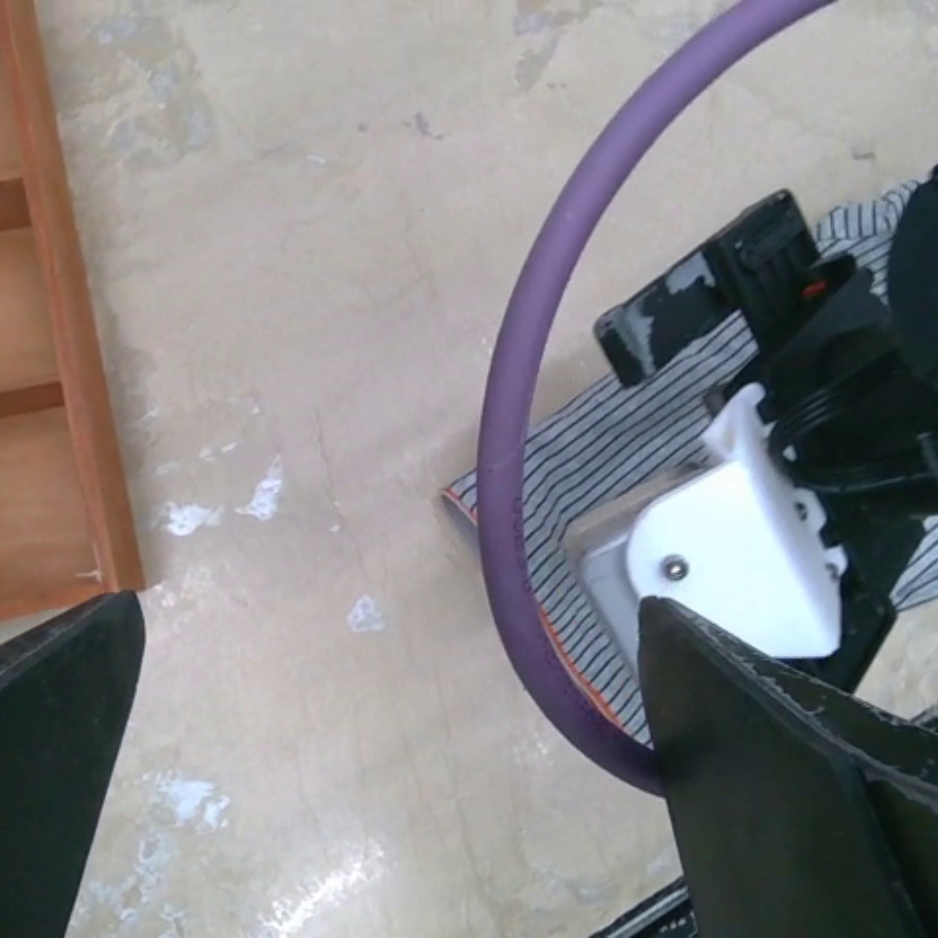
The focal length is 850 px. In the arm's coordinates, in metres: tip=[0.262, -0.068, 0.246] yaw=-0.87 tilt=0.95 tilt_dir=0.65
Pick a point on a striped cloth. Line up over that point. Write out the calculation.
Striped cloth: pixel (620, 434)
Going straight down, the gripper lands at: (366, 585)
Error right in the picture ≈ 0.118 m
Error up in the picture ≈ 0.072 m
Picture right, in the arm's axes = (cos(yaw), sin(yaw)) = (cos(-0.87), sin(-0.87)) = (0.645, -0.764)
Picture up, in the arm's axes = (-sin(yaw), cos(yaw)) = (0.764, 0.645)
Move = error right * picture right + error up * picture up = 0.118 * (0.645, -0.764) + 0.072 * (0.764, 0.645) = (0.131, -0.044) m
Target = tip + move = (0.262, -0.068) + (0.131, -0.044) = (0.393, -0.112) m
Distance to move = sqrt(0.131^2 + (-0.044)^2) = 0.138 m
Lined up already (within 0.02 m)? 0.138 >= 0.02, so no
